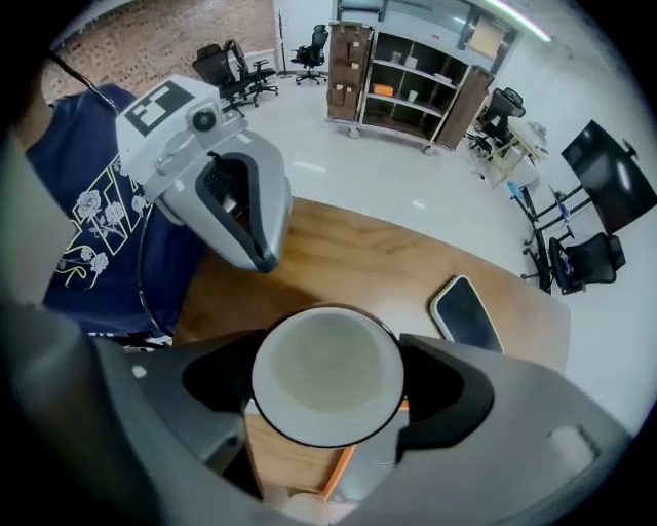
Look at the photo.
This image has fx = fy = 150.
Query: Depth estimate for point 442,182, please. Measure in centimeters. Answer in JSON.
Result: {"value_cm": 128}
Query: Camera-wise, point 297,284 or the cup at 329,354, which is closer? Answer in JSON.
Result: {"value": "cup at 329,354"}
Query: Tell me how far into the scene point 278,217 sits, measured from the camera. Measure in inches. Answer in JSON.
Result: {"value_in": 4}
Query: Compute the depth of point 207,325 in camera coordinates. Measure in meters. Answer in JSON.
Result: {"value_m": 0.15}
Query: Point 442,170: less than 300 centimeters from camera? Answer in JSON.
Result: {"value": true}
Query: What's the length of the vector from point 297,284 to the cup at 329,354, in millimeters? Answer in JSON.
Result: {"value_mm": 94}
